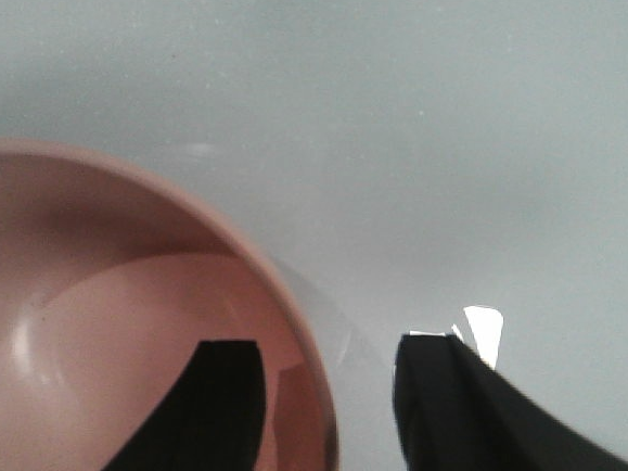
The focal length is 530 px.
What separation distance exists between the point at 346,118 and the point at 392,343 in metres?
0.074

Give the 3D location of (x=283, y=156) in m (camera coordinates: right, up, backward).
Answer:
(-0.010, 0.025, -0.171)

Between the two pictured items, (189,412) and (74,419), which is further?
(74,419)

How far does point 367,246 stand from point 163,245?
6.5cm

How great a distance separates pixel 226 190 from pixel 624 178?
0.402 ft

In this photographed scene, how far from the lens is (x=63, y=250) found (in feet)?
0.528

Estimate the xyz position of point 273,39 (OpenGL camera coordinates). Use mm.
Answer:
(-12, 61, -166)

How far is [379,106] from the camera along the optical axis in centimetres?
16.6

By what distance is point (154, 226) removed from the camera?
159 mm

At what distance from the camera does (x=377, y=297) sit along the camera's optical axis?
174 mm

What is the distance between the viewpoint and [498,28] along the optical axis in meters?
0.159

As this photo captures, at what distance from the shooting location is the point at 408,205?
0.169 m

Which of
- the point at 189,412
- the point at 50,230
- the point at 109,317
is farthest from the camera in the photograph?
the point at 109,317

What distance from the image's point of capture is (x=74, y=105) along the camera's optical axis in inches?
6.86

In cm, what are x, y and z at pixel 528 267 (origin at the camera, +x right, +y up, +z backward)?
(6.8, -1.0, -16.9)

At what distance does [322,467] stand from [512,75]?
13.2 cm

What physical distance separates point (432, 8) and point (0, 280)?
15.0 centimetres

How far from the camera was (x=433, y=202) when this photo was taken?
16.8cm

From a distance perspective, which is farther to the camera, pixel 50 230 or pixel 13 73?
pixel 13 73

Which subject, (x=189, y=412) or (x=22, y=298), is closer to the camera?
(x=189, y=412)

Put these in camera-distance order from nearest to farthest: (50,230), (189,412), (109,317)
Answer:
(189,412)
(50,230)
(109,317)

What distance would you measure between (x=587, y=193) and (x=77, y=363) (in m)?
0.168

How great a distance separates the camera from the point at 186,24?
0.550 feet
